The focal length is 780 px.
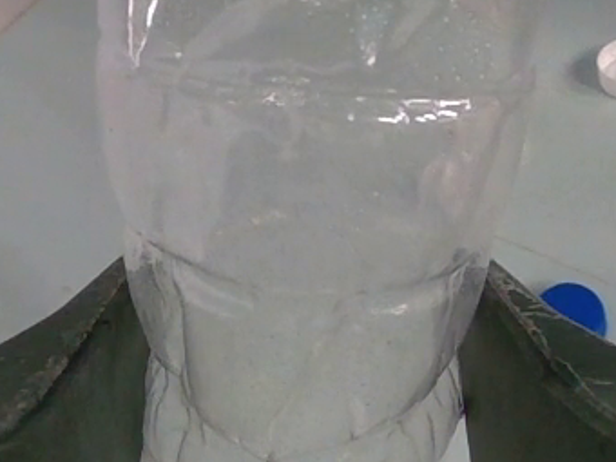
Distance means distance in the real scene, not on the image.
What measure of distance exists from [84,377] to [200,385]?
16mm

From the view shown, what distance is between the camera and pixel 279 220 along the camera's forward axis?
94mm

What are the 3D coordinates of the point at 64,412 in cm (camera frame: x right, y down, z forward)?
(-2.6, 2.0, 8.7)

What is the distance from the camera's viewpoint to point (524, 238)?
36.5 centimetres

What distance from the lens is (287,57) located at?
0.295 feet

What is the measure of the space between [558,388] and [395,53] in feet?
0.139

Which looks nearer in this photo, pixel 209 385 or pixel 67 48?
pixel 209 385

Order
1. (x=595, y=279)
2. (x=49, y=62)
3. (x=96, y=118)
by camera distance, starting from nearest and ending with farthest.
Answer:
(x=595, y=279)
(x=96, y=118)
(x=49, y=62)

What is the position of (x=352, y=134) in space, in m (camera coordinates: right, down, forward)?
(0.005, -0.011, 0.091)

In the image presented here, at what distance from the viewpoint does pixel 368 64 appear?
90 mm

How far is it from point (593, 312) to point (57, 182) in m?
0.330

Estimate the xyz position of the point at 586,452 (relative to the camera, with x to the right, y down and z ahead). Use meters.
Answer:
(0.028, 0.022, 0.079)

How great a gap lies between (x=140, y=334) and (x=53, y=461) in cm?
4.0

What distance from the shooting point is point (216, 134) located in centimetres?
9.2

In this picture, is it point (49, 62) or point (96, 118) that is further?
point (49, 62)

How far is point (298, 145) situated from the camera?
3.60 inches

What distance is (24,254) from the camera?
0.466m

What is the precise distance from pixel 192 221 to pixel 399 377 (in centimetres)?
3.4

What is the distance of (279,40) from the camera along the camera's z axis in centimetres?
9.0

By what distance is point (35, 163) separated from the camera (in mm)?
509

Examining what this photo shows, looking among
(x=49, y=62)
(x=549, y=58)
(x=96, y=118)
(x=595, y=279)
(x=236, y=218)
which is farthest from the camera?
(x=49, y=62)

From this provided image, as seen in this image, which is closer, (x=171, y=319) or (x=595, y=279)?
(x=171, y=319)

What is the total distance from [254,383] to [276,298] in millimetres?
13
